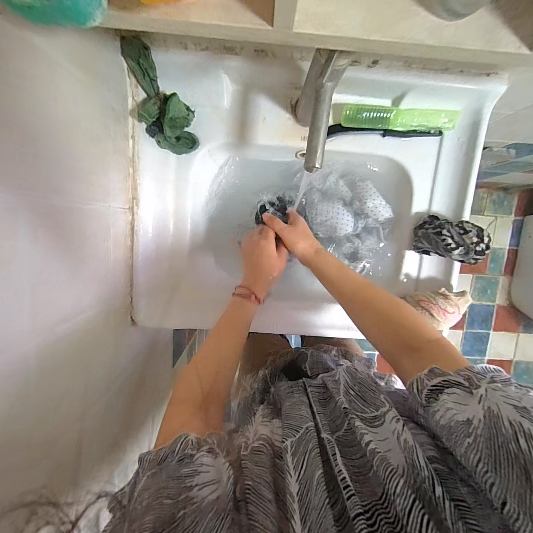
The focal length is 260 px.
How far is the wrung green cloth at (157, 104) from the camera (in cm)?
41.9
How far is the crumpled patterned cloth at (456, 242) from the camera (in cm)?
45.4
